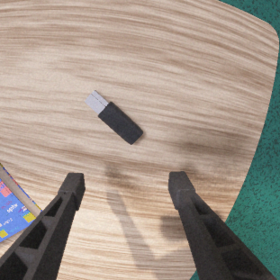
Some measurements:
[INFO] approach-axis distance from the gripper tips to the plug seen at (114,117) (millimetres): 37
